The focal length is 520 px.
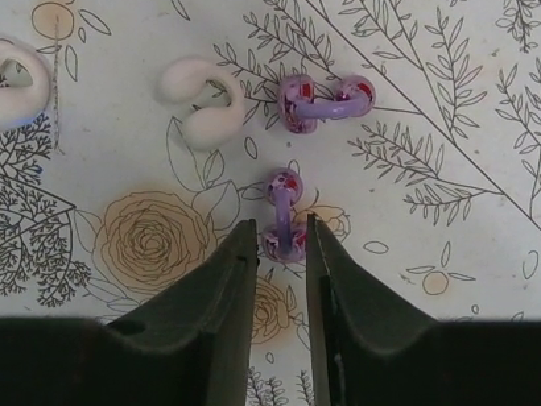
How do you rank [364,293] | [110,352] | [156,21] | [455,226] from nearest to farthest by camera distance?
[110,352] → [364,293] → [156,21] → [455,226]

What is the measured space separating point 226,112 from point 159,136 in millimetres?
26

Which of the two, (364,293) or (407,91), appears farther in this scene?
(407,91)

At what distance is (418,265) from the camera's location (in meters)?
0.180

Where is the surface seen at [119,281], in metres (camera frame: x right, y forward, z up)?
(-0.052, 0.183, -0.027)

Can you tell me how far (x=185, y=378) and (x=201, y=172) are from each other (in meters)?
0.118

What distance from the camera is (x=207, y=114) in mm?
152

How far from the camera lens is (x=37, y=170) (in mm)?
169

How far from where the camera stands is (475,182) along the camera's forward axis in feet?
0.556

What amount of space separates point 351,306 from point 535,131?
0.113 m

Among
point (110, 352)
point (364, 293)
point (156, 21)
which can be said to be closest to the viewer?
point (110, 352)

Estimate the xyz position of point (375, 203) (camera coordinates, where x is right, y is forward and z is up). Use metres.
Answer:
(0.035, 0.172, 0.000)

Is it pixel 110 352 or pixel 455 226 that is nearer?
pixel 110 352

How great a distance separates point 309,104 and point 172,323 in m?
0.084

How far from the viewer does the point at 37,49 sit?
0.156m

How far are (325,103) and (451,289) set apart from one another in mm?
85

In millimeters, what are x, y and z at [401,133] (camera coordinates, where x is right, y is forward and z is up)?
(42, 164, 22)

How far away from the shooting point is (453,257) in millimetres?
179

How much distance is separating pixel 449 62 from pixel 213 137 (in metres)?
0.076

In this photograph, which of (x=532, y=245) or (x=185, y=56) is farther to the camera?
(x=532, y=245)

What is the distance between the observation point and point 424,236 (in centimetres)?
17.6

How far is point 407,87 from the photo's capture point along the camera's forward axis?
0.522 ft

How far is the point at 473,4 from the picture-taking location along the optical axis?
0.493 feet
